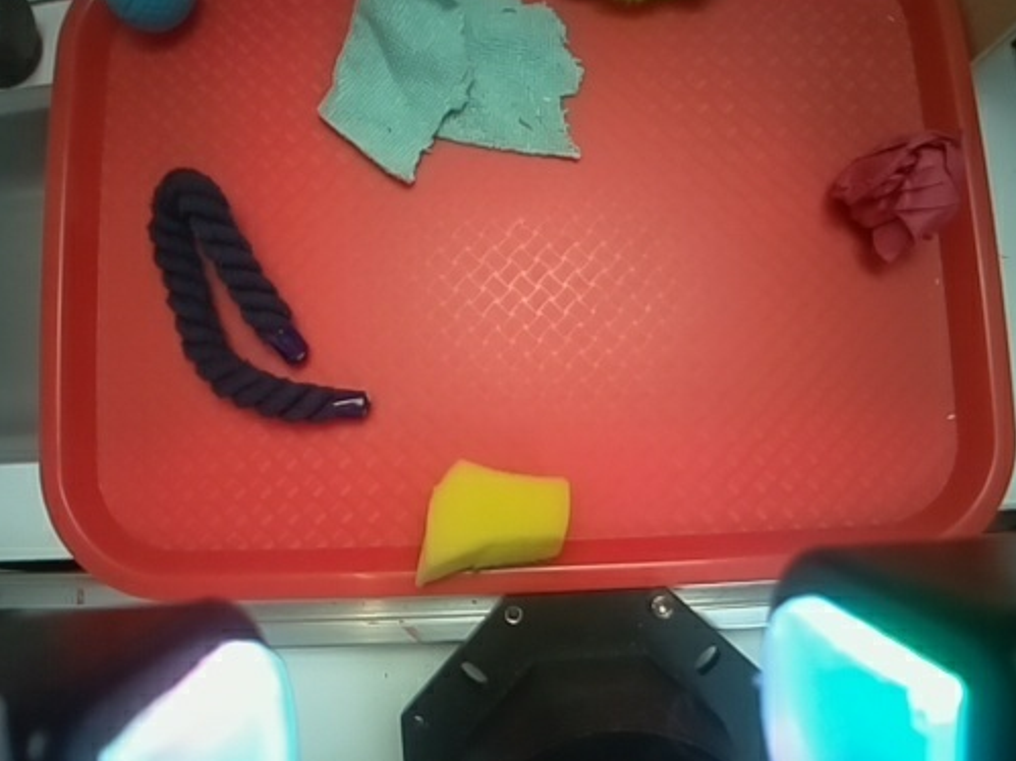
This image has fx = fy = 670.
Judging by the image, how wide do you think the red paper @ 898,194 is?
It's about 49 mm across.
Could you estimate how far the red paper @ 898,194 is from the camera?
262 mm from the camera.
